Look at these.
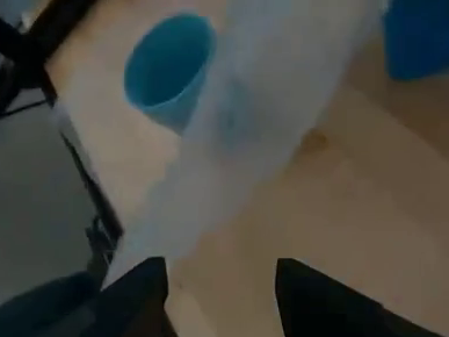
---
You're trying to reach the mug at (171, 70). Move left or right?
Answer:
left
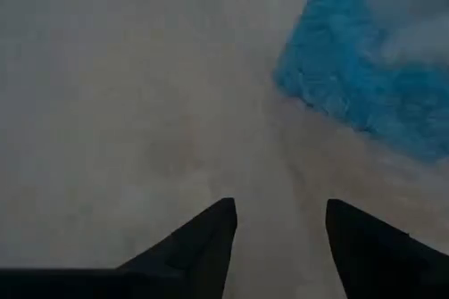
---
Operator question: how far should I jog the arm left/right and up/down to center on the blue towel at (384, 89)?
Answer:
right: 0.055 m, then up: 0.039 m
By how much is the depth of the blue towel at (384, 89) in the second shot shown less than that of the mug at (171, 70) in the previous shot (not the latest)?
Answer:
0.201 m
